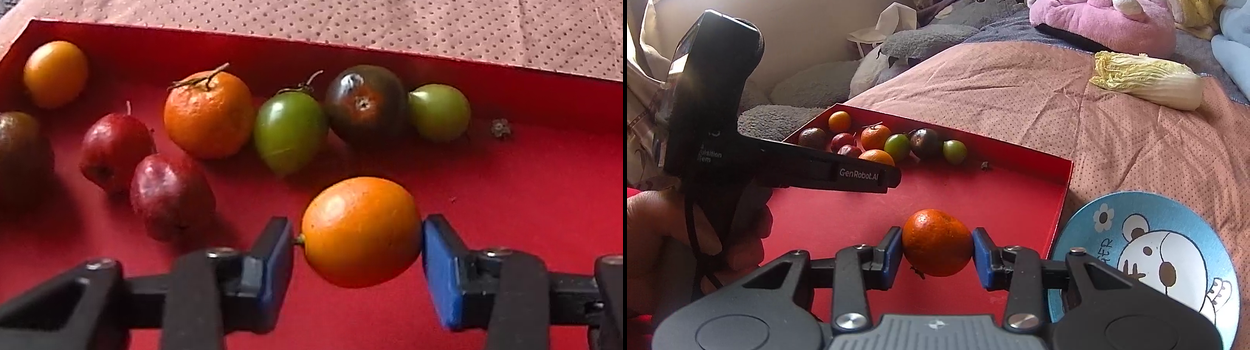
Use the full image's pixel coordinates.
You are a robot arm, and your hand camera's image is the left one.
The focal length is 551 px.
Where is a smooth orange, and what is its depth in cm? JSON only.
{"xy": [361, 233], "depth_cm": 13.8}
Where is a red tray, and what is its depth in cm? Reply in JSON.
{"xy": [568, 99], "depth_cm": 26.5}
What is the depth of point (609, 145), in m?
0.270
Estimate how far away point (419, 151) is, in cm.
25.3
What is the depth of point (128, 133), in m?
0.206
